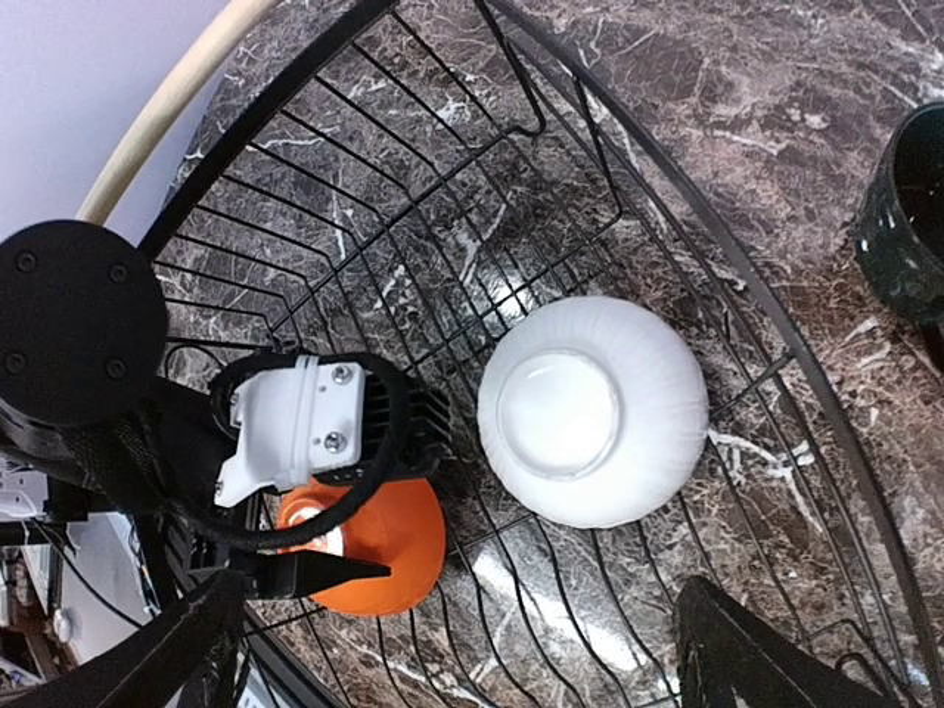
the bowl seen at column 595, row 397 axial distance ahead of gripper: 105 mm
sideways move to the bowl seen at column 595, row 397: 53 mm to the right
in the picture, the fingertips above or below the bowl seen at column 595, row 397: below
